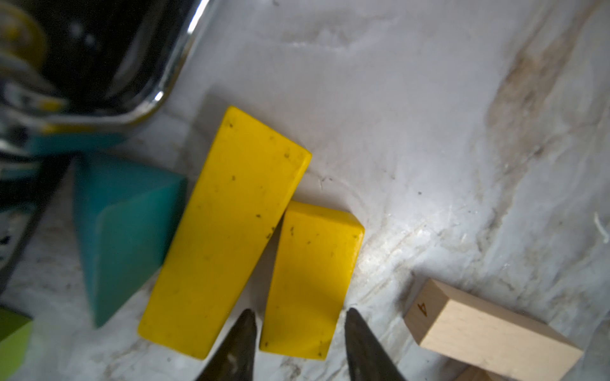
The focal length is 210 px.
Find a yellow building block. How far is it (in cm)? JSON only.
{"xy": [255, 167], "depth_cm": 6.7}
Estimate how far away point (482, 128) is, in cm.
8.2
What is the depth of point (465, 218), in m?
0.09
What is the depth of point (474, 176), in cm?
8.7
